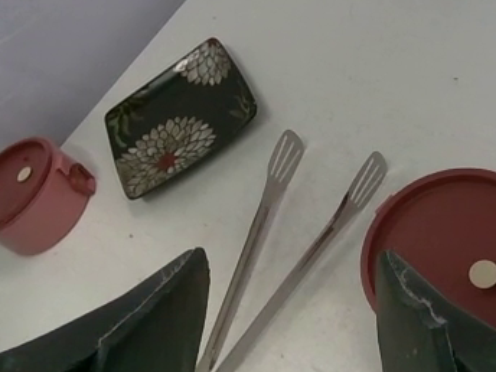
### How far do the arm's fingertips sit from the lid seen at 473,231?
30.2 cm.

